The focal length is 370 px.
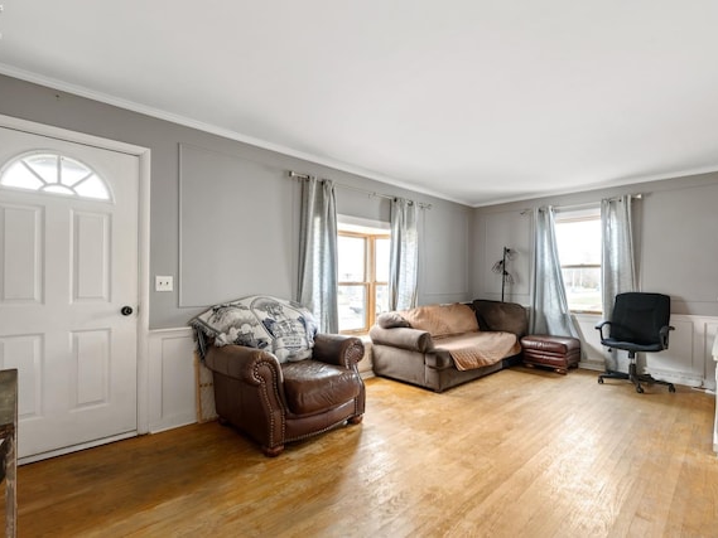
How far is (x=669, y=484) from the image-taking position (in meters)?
2.18

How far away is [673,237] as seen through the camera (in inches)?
172

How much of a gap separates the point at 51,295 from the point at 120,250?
0.51 m

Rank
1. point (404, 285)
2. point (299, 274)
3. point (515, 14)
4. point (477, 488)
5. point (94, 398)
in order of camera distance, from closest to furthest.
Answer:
point (515, 14)
point (477, 488)
point (94, 398)
point (299, 274)
point (404, 285)

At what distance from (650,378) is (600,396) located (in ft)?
2.90

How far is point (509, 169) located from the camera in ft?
14.2

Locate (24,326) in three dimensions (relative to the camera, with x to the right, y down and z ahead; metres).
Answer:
(-2.13, 0.37, 2.37)

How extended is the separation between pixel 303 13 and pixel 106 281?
2228 millimetres

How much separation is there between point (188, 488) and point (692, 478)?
2983mm

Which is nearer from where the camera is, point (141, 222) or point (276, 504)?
point (276, 504)

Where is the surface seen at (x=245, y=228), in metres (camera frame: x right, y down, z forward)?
(-1.04, -0.37, 3.41)

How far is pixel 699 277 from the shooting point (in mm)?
4196

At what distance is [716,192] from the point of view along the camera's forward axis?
163 inches

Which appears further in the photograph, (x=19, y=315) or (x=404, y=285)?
(x=404, y=285)

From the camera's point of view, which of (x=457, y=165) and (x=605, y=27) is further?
(x=457, y=165)

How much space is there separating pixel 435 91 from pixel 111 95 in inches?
89.9

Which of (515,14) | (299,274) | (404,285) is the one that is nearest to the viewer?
(515,14)

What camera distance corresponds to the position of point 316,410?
263 centimetres

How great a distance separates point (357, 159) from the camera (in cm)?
402

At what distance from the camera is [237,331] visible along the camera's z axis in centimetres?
296

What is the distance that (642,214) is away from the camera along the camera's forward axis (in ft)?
15.0

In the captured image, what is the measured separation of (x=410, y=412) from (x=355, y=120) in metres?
2.56

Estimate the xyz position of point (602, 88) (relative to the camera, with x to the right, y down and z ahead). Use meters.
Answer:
(1.61, -1.19, 2.46)
